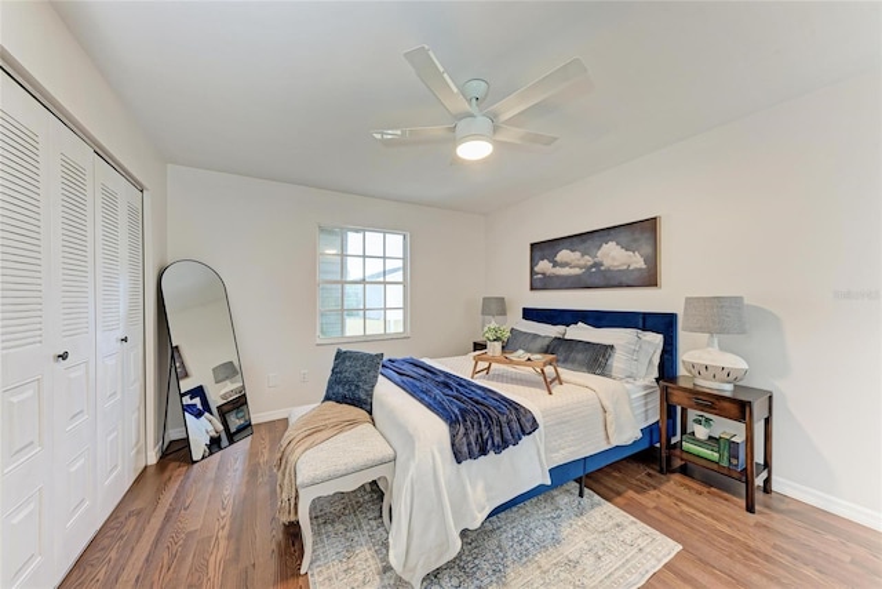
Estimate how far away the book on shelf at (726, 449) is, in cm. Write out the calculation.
Opposite edges: (726, 432), (723, 466)
Real span ≈ 22.3 cm
Span in the image = √((726 - 723)² + (466 - 432)²) = 34 px
Focal length ≈ 330 px
Depth = focal length · real span / span in the image = 330 · 22.3 / 34 = 216.4 cm
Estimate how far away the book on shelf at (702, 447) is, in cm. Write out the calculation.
Opposite edges: (681, 444), (719, 453)
Real span ≈ 27.4 cm
Span in the image = √((719 - 681)² + (453 - 444)²) = 39 px
Depth = focal length · real span / span in the image = 330 · 27.4 / 39 = 231.8 cm
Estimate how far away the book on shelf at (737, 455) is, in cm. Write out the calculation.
Opposite edges: (738, 435), (736, 470)
Real span ≈ 23.1 cm
Span in the image = √((738 - 736)² + (470 - 435)²) = 35 px
Depth = focal length · real span / span in the image = 330 · 23.1 / 35 = 217.8 cm
